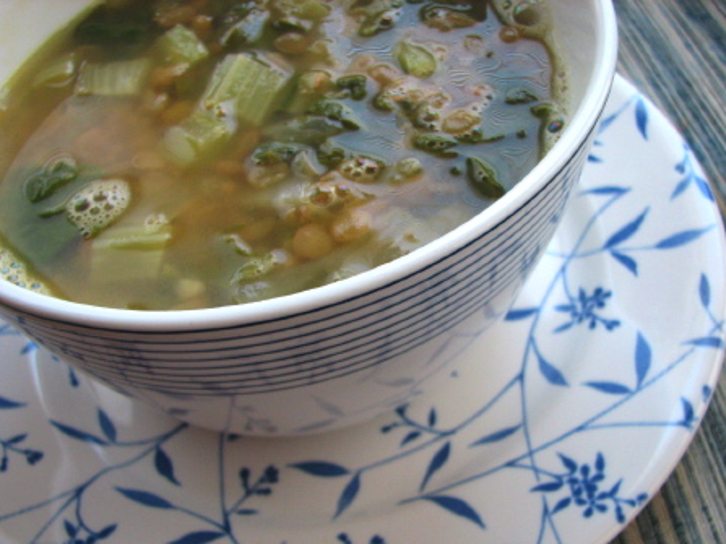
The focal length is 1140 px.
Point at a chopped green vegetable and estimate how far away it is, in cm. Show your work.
Pixel: (247, 86)
Edges: (203, 96), (289, 80)
Span in pixels = √((289 − 203)² + (96 − 80)²) = 87 px
Real span ≈ 1.6 cm
Distance from the camera = focal length × real span / span in pixels = 1140 × 1.6 / 87 = 21.0 cm
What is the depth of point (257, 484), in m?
0.20
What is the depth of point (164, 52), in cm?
21.6
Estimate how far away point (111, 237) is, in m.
0.19
